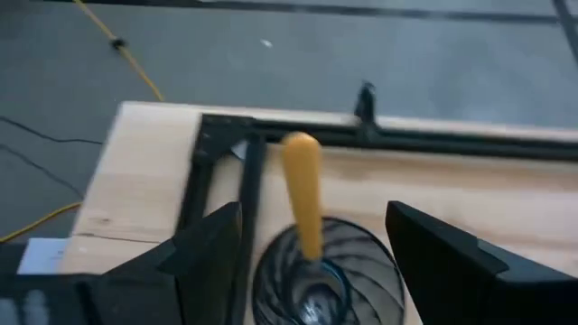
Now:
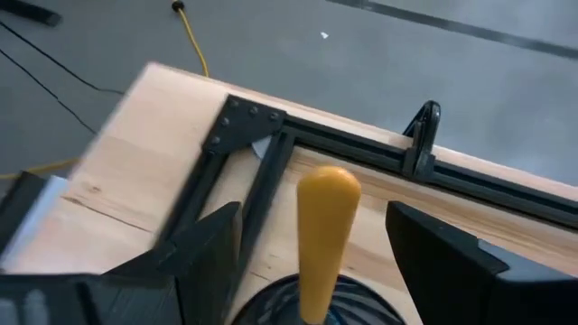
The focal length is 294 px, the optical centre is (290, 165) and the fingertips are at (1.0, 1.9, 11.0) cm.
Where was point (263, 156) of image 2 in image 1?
[244, 158]
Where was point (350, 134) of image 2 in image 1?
[309, 123]
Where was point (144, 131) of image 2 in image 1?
[135, 161]
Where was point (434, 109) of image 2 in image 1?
[370, 89]
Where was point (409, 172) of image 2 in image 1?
[363, 142]
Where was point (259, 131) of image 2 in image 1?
[235, 137]
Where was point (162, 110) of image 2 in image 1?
[146, 140]
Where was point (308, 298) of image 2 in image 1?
[304, 237]
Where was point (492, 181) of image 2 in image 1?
[429, 134]
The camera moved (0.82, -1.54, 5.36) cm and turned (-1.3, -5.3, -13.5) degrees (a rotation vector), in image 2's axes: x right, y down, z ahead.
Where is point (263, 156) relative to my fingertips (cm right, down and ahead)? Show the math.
Same point in image 1: (244, 158)
Lens distortion: small
Without the rotation = (244, 158) rotated by (1.3, 5.3, 13.5) degrees = (275, 144)
Disparity in x = 275 − 263 = 12 px
Pixels from centre = 275 − 290 = -15 px
Depth = (focal length × move right − pixels from centre × move ahead) / disparity = (294 × 0.82 − (-15) × 5.36) / 12 = (241.08 − (-80.4)) / 12 = 321.48 / 12 = 26.8 cm
Right of the camera = (x − centre x) × depth / focal length = (263 − 290) × 26.8 / 294 = -2.5 cm
Down from the camera = (y − centre y) × depth / focal length = (156 − 165) × 26.8 / 294 = -0.8 cm
Offset = (right, down, depth) − fingertips = (-2.5, -0.8, 26.8) − (1.0, 1.9, 11.0) = (-3.5, -2.7, 15.8) cm
Between the fingers? no
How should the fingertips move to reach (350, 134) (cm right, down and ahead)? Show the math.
Same point in image 1: (309, 123)
Lens distortion: small
Without the rotation = (309, 123) rotated by (1.3, 5.3, 13.5) degrees = (347, 125)
Disparity in y = 125 − 134 = -9 px, too small to triangulate
Estimated depth ≈ 27.7 cm
Right of the camera = (x − centre x) × depth / focal length = (350 − 290) × 27.7 / 294 = 5.7 cm
Down from the camera = (y − centre y) × depth / focal length = (134 − 165) × 27.7 / 294 = -2.9 cm
Offset = (right, down, depth) − fingertips = (5.7, -2.9, 27.7) − (1.0, 1.9, 11.0) = (4.7, -4.8, 16.7) cm
Between the fingers? no
